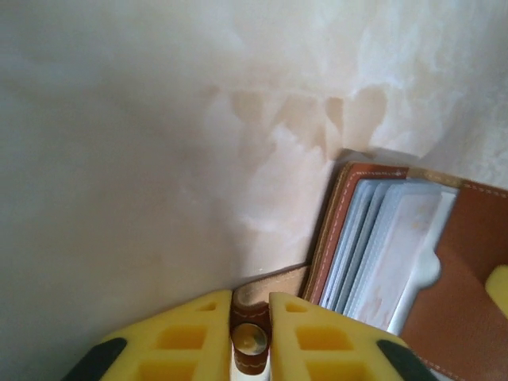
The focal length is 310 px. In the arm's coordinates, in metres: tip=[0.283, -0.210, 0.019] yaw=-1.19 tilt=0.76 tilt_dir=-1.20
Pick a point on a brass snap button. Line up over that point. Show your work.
Brass snap button: at (249, 340)
Spot straight below the gripper: (241, 298)
Error right in the image ≈ -0.009 m, after correcting for the viewing angle (in raw pixels, the point is right of the landing spot)
Error up in the image ≈ 0.002 m
Image right, in the arm's axes = (cos(yaw), sin(yaw)) = (cos(-1.19), sin(-1.19)) = (0.372, -0.928)
Image up, in the arm's axes = (-sin(yaw), cos(yaw)) = (0.928, 0.372)
Move = error right × image right + error up × image up = -0.009 × (0.372, -0.928) + 0.002 × (0.928, 0.372) = (-0.001, 0.009) m
Goal = tip + move = (0.283, -0.210) + (-0.001, 0.009) = (0.282, -0.201) m
Distance to move = √((-0.001)² + 0.009²) = 0.009 m
Lined up to begin with (within 0.02 m)? 0.009 < 0.02, so yes
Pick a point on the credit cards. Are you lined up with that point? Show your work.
Credit cards: at (388, 258)
Spot straight below the gripper: (241, 298)
Error right in the image ≈ 0.069 m
Error up in the image ≈ -0.011 m, after correcting for the viewing angle (in raw pixels, the point is above the landing spot)
Image right, in the arm's axes = (cos(yaw), sin(yaw)) = (cos(-1.19), sin(-1.19)) = (0.372, -0.928)
Image up, in the arm's axes = (-sin(yaw), cos(yaw)) = (0.928, 0.372)
Move = error right × image right + error up × image up = 0.069 × (0.372, -0.928) + (-0.011) × (0.928, 0.372) = (0.015, -0.068) m
Goal = tip + move = (0.283, -0.210) + (0.015, -0.068) = (0.298, -0.278) m
Distance to move = √(0.015² + (-0.068)²) = 0.070 m
Lined up (within 0.02 m)? 0.070 ≥ 0.02, so no
